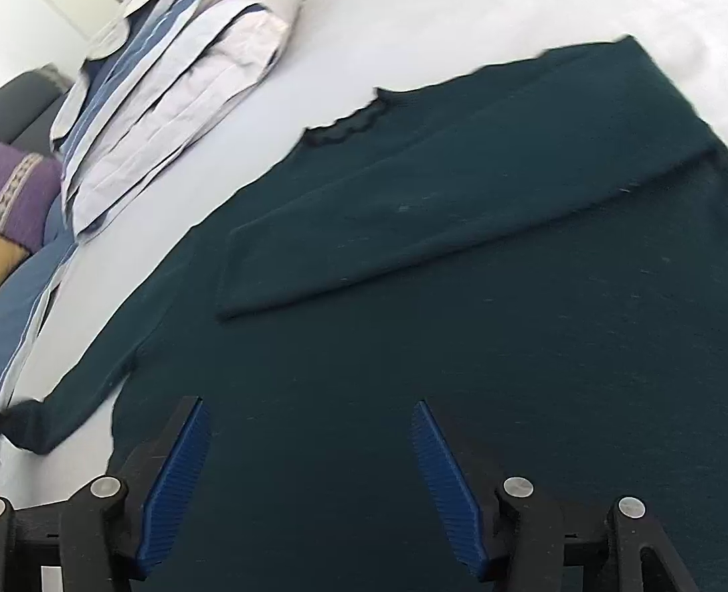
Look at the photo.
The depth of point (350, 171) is 32.6 centimeters.
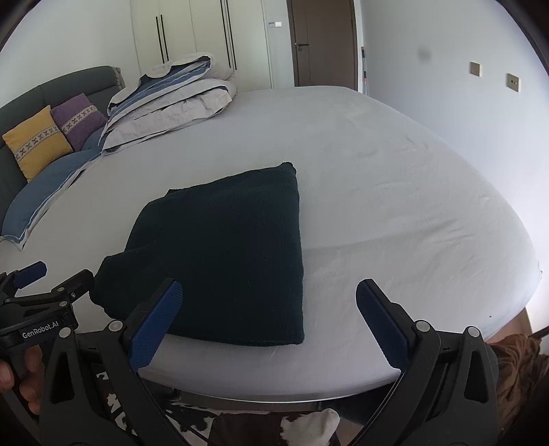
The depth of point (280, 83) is 243.1 centimeters.
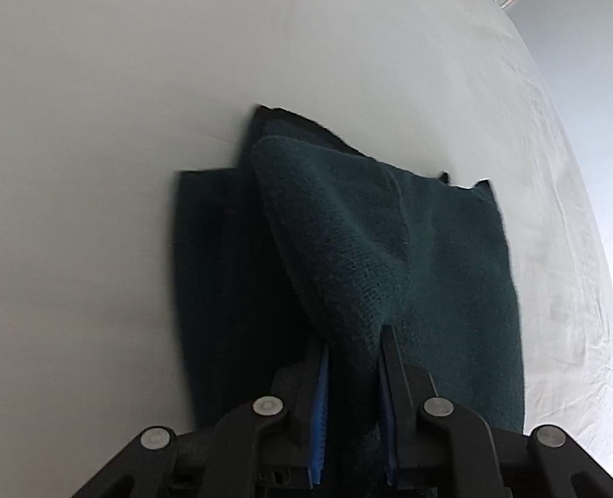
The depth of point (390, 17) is 41.9 centimeters.
